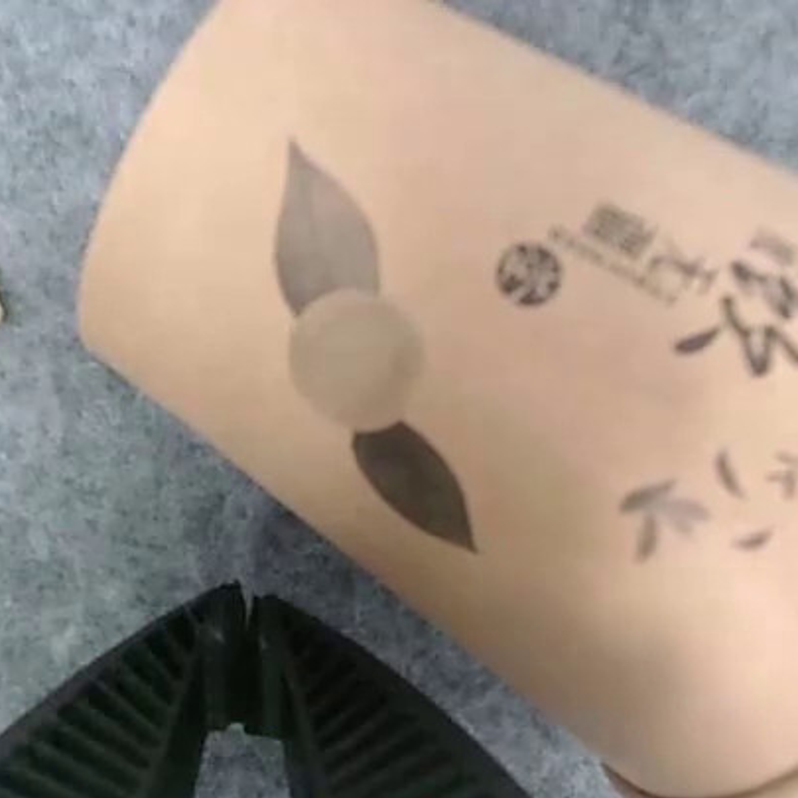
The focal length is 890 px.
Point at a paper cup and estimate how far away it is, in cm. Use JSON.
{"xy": [513, 432], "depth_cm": 8.1}
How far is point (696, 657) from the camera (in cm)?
8.0
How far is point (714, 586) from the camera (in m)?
0.078
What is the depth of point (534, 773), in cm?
14.2
